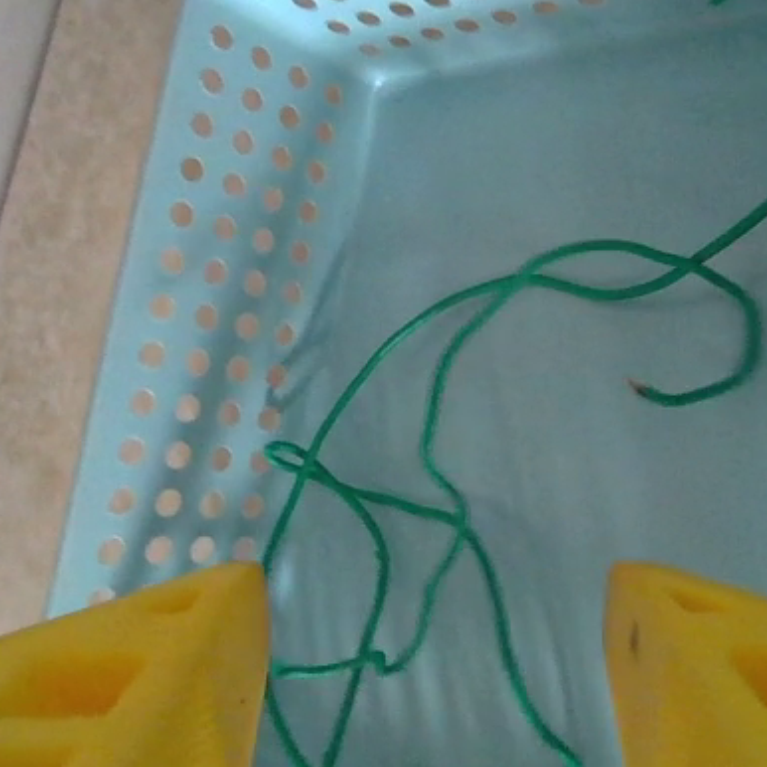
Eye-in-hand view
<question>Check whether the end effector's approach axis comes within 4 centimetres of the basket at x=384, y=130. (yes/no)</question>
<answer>Yes</answer>
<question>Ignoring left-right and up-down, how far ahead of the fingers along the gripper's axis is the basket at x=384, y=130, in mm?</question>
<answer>223 millimetres along the approach axis.</answer>
